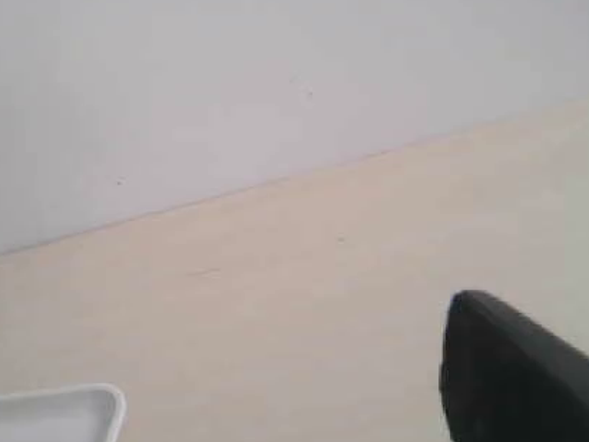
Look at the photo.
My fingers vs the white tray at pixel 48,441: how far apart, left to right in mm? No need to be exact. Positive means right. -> -93
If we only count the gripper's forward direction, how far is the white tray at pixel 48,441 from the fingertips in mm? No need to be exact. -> 262
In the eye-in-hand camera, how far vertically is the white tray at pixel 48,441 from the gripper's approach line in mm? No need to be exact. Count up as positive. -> -262
